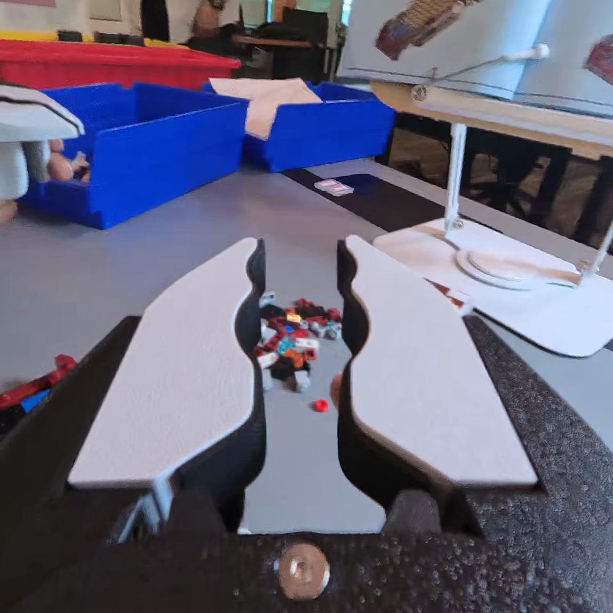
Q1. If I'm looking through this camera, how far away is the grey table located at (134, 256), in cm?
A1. 39.8

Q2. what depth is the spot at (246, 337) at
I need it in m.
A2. 0.104

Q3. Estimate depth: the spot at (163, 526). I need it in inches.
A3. 2.7

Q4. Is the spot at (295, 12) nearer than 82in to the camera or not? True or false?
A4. false

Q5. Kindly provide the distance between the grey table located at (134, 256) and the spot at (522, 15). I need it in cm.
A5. 37.2

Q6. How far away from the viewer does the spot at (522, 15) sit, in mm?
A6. 297

